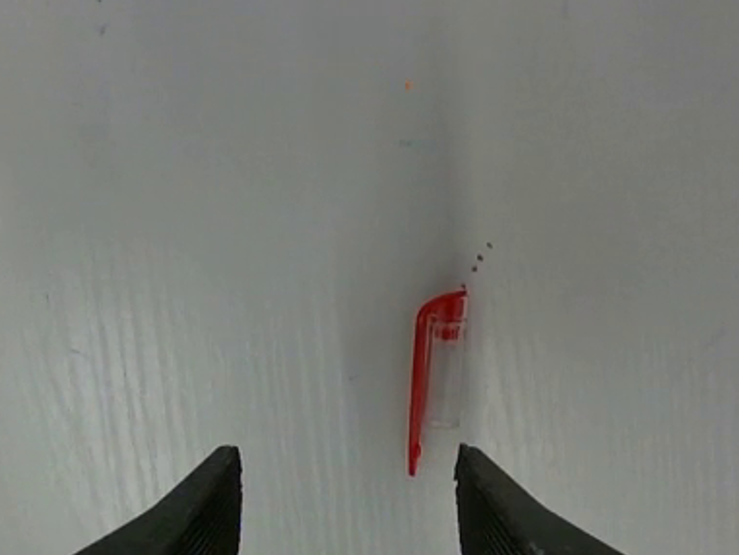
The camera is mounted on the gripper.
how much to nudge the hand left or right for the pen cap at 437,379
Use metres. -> Right 0.024 metres
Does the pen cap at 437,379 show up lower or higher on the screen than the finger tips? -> Higher
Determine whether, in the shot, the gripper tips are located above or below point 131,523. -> Above
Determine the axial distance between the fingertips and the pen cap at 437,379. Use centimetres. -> 4.7 centimetres
